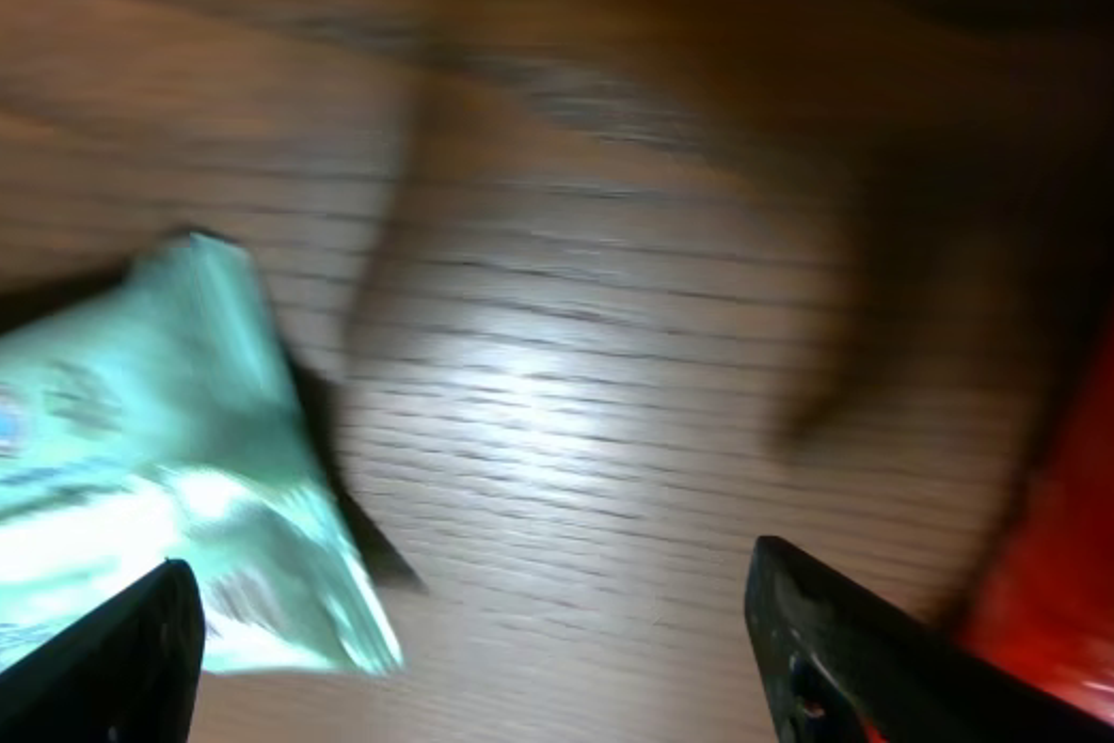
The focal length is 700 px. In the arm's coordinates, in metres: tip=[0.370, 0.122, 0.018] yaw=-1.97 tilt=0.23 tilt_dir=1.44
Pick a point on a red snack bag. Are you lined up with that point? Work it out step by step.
Red snack bag: at (1057, 622)
Going straight down, the gripper lands at: (495, 476)
Gap right in the picture ≈ 0.084 m
Gap up in the picture ≈ -0.005 m
Picture right, in the arm's axes = (cos(yaw), sin(yaw)) = (cos(-1.97), sin(-1.97)) = (-0.389, -0.921)
Picture up, in the arm's axes = (-sin(yaw), cos(yaw)) = (0.921, -0.389)
Move = gap right × picture right + gap up × picture up = 0.084 × (-0.389, -0.921) + (-0.005) × (0.921, -0.389) = (-0.037, -0.075) m
New position = tip + move = (0.370, 0.122) + (-0.037, -0.075) = (0.333, 0.047) m
Length of the move = √((-0.037)² + (-0.075)²) = 0.084 m
Lined up (within 0.02 m)? 0.084 ≥ 0.02, so no
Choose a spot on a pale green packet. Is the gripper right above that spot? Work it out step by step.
Pale green packet: at (90, 453)
Going straight down, the gripper lands at: (495, 476)
Gap right in the picture ≈ -0.070 m
Gap up in the picture ≈ 0.002 m
Picture right, in the arm's axes = (cos(yaw), sin(yaw)) = (cos(-1.97), sin(-1.97)) = (-0.389, -0.921)
Picture up, in the arm's axes = (-sin(yaw), cos(yaw)) = (0.921, -0.389)
Move = gap right × picture right + gap up × picture up = -0.070 × (-0.389, -0.921) + 0.002 × (0.921, -0.389) = (0.029, 0.064) m
New position = tip + move = (0.370, 0.122) + (0.029, 0.064) = (0.399, 0.186) m
Length of the move = √(0.029² + 0.064²) = 0.070 m
Lined up (within 0.02 m)? 0.070 ≥ 0.02, so no
